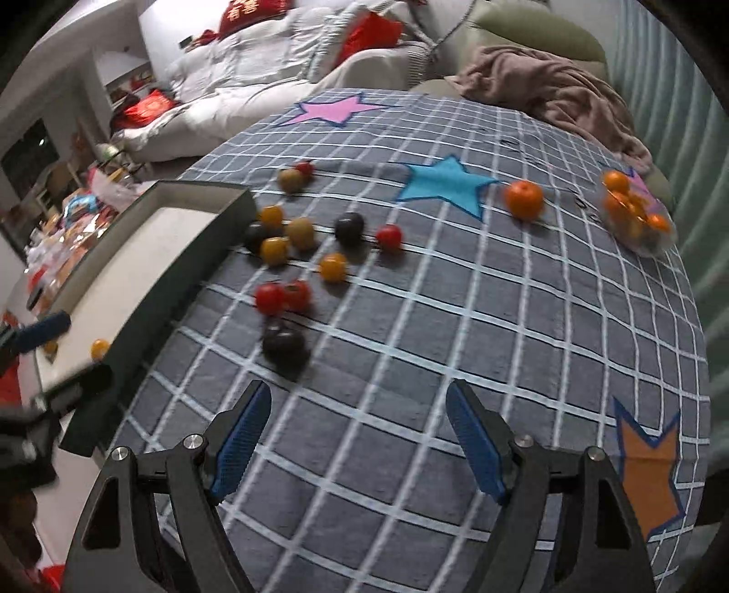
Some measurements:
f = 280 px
Name the wider object in real life: the red tomato at (269,295) or the orange fruit at (525,196).
=> orange fruit
To reach the orange fruit at (525,196), which way would the red tomato at (269,295) need to slide across the image, right or left?
=> right
The orange fruit at (525,196) is the target. Which way does the dark fruit at (350,225) have to move in the image to reach it, right or left?
=> right
If the gripper fingers can only open to 10 mm, is the dark fruit at (350,225) narrow enough to fit between them? Reply YES or NO.
=> NO
In the image, is the red tomato at (269,295) up or down from the orange fruit at (525,196)?
=> down
